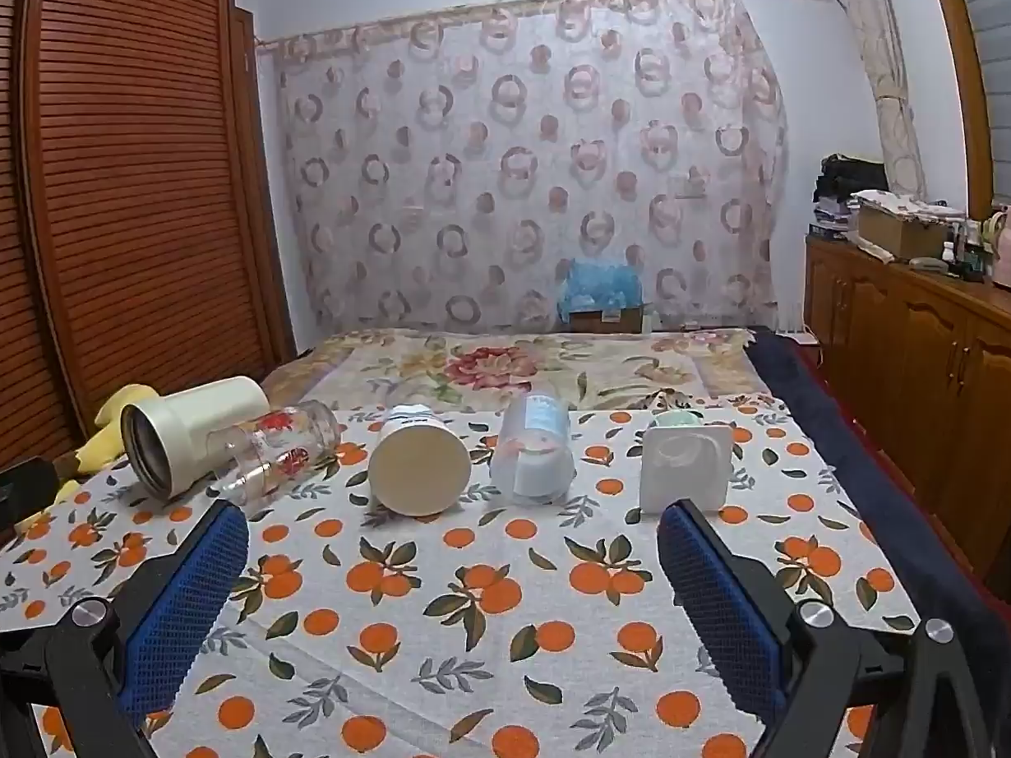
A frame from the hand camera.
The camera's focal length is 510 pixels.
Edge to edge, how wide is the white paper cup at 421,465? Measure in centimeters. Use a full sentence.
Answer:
The span of the white paper cup at 421,465 from edge to edge is 7.0 centimeters.
